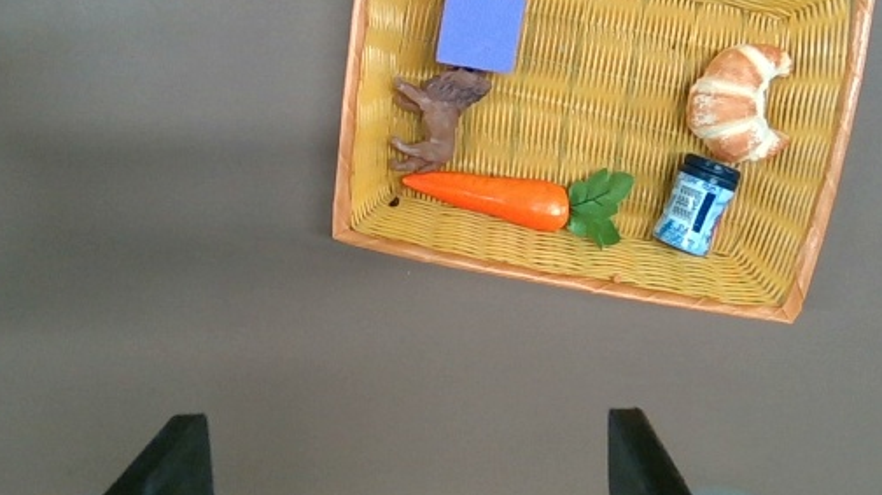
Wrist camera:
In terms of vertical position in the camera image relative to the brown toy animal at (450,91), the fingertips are further down.
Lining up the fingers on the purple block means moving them 3.3 cm right and 13.6 cm up.
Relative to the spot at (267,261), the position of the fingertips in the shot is lower.
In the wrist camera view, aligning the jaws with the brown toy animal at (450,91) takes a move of 0.9 cm right and 8.1 cm up.
